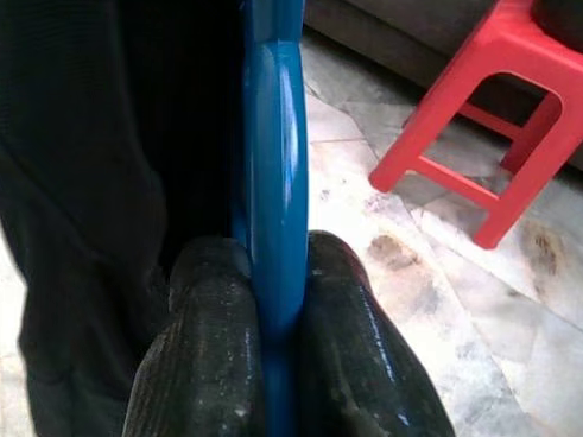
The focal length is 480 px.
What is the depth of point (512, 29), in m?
0.893
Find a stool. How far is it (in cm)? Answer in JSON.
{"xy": [507, 43], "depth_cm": 87.9}
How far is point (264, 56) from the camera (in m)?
0.078
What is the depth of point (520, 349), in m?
0.981
